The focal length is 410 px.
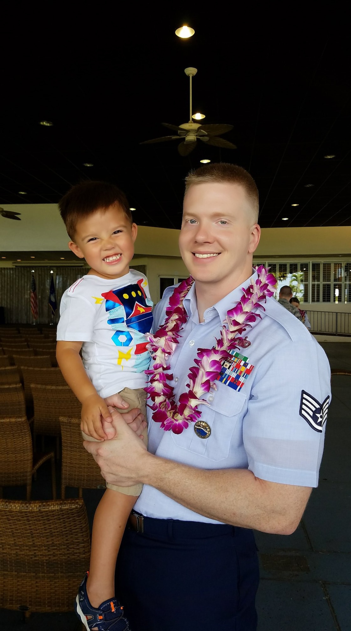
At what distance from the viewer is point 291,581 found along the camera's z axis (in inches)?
91.4

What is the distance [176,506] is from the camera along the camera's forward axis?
1213 mm

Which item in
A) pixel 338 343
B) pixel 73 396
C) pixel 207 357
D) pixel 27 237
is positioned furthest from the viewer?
pixel 338 343

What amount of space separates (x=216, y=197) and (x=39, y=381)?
11.6ft

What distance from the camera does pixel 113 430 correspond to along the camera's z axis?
121 cm

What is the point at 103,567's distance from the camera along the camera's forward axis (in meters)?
1.26

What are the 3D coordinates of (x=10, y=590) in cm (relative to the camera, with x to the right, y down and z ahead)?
(-60, 99, 148)

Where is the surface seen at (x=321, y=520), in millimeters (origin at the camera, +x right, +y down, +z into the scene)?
(1064, 1499, 2979)

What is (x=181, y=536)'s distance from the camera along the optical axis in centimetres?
119

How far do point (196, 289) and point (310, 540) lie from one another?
2194 mm

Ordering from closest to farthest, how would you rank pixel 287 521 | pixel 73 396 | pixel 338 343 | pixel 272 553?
pixel 287 521 → pixel 272 553 → pixel 73 396 → pixel 338 343

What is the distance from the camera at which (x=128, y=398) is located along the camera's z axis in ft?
4.78

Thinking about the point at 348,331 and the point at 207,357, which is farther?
the point at 348,331

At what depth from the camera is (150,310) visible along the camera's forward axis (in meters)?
1.69

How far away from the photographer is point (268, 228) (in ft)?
54.4

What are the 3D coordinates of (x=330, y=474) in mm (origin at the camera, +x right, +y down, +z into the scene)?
(1412, 1445, 3719)

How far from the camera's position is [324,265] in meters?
18.0

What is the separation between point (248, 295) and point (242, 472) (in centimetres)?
55

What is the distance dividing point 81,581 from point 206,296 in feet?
3.54

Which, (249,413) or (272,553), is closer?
(249,413)

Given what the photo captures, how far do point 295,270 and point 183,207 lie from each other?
57.8 ft

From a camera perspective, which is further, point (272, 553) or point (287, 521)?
point (272, 553)

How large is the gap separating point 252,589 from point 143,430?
585 millimetres
